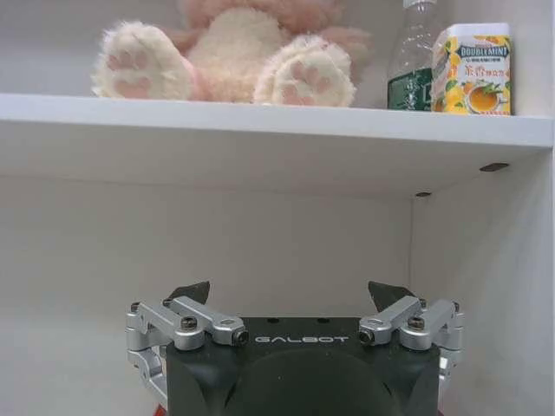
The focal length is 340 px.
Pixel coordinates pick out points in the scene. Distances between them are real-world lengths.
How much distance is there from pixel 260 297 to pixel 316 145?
0.833ft

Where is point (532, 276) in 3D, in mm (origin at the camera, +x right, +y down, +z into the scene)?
(158, 40, 205)

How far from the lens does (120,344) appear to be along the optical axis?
423 millimetres

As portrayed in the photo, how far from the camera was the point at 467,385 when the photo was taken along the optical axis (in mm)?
270

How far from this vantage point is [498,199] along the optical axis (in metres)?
0.24

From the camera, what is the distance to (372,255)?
16.61 inches

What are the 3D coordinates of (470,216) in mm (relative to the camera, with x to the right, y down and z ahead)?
(164, 5, 280)

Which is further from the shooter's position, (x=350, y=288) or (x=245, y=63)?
(x=350, y=288)

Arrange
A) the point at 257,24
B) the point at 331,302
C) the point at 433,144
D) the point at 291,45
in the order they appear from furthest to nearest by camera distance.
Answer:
the point at 331,302 → the point at 257,24 → the point at 291,45 → the point at 433,144

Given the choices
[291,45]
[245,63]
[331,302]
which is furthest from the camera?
[331,302]

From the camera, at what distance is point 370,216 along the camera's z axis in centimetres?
42.6

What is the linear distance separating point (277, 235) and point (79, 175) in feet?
0.82

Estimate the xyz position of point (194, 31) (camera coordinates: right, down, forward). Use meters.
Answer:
(-0.084, -0.191, 0.358)

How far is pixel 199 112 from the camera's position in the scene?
0.20 meters

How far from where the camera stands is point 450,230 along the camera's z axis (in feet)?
1.03

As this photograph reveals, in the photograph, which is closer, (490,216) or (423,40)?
(490,216)

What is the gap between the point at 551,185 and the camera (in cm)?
19.3

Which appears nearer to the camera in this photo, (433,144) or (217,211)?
(433,144)

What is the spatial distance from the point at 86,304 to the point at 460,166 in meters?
0.45

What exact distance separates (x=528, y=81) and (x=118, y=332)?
480 millimetres

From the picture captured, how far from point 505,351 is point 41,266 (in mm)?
507

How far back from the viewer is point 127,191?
0.44m

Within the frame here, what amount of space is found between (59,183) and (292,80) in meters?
0.38
